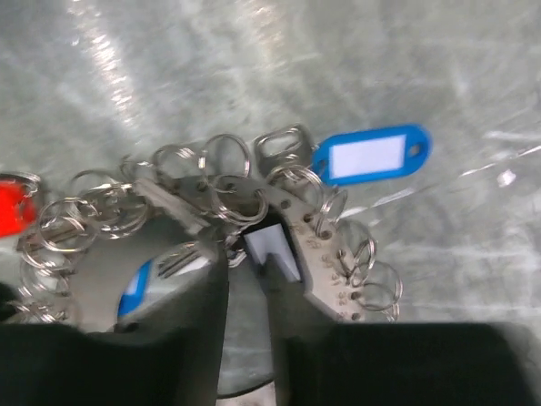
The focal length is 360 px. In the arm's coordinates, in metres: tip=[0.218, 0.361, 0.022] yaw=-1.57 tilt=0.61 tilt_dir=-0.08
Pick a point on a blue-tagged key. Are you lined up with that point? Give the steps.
Blue-tagged key: pixel (390, 152)
Going straight down, the gripper lands at: (245, 259)
Error right in the image: about 0.060 m
Error up in the image: about 0.044 m
Image right, in the arm's axes = (cos(yaw), sin(yaw)) = (cos(-1.57), sin(-1.57)) = (0.001, -1.000)
Image up, in the arm's axes = (-sin(yaw), cos(yaw)) = (1.000, 0.001)
Move = error right * image right + error up * image up = 0.060 * (0.001, -1.000) + 0.044 * (1.000, 0.001) = (0.044, -0.060) m
Target = tip + move = (0.218, 0.361) + (0.044, -0.060) = (0.262, 0.301) m
Length of the move = sqrt(0.044^2 + (-0.060)^2) = 0.074 m
Lined up (within 0.02 m)? 0.074 >= 0.02, so no
